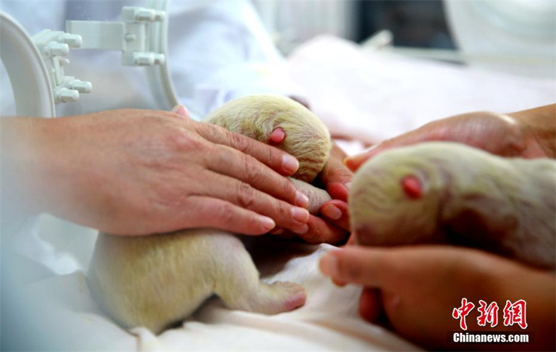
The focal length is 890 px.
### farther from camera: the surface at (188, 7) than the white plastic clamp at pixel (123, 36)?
Yes

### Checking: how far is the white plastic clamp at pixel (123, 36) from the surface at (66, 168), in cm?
20.9cm

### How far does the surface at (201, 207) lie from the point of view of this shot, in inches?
19.5in

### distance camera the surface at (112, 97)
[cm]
70.4cm

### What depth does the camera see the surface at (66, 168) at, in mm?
489mm

